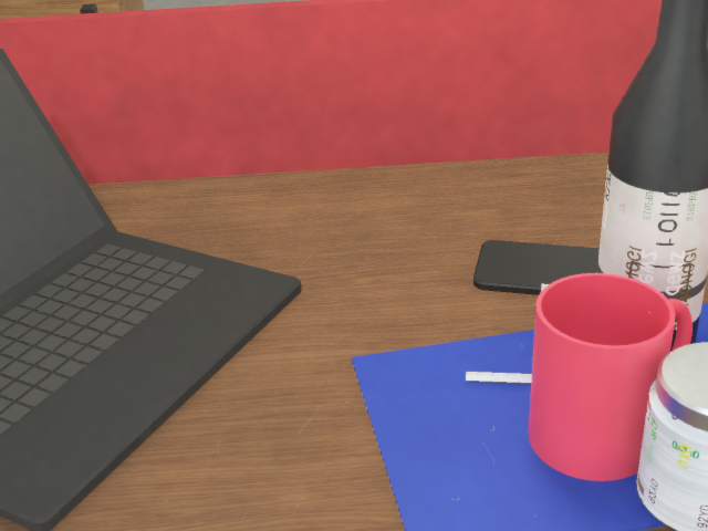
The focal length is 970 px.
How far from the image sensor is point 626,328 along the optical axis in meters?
0.647

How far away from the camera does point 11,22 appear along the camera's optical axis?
1.096m

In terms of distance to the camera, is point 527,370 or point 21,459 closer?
point 21,459

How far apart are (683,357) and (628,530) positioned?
0.361 feet

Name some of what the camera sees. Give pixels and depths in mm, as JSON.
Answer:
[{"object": "mug", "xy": [596, 379], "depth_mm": 581}]

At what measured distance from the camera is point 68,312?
2.625ft

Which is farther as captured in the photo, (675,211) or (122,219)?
(122,219)

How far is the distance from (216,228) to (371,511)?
406mm

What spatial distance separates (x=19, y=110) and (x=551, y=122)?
0.628 m

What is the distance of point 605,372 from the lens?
1.891 ft

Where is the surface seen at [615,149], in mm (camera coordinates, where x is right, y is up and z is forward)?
(175, 77, 649)

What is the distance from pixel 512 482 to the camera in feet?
2.045

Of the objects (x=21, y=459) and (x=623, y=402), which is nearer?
(x=623, y=402)

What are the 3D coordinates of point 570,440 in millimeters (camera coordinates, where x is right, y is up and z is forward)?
(136, -111, 612)

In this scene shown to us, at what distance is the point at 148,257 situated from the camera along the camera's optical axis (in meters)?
0.872

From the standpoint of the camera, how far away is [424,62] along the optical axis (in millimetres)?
1141

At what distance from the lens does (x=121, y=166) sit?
119.2 cm

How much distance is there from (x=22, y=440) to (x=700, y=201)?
0.485 m
